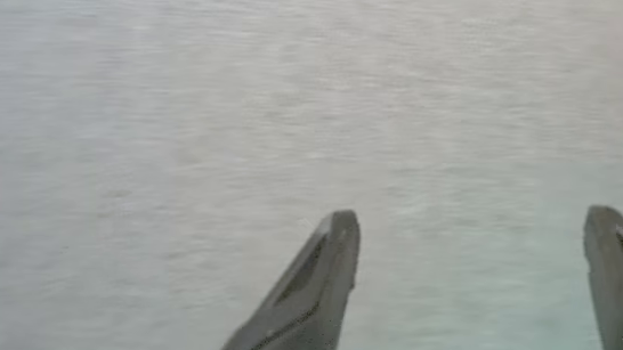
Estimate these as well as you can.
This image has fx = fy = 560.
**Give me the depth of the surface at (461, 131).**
~19.1 centimeters

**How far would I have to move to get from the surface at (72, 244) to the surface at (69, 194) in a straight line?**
~1.9 centimeters

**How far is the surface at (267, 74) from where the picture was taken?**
~21.9 centimeters

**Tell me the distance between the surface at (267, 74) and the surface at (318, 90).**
~2.1 centimeters

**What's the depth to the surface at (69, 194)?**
~19.8 centimeters

